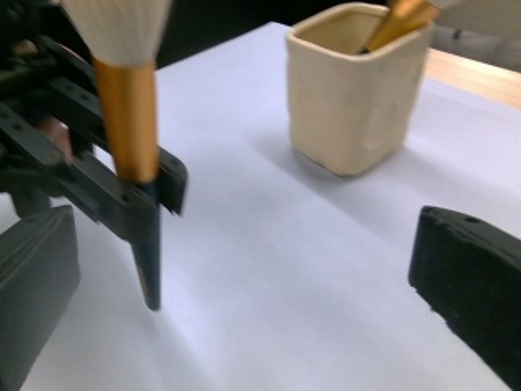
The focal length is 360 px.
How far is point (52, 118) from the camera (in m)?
0.186
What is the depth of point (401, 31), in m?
0.241
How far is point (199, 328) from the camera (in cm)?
23.0
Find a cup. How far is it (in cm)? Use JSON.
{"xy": [352, 88], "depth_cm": 23.7}
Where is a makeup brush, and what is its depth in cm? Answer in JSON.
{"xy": [126, 85], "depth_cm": 10.7}
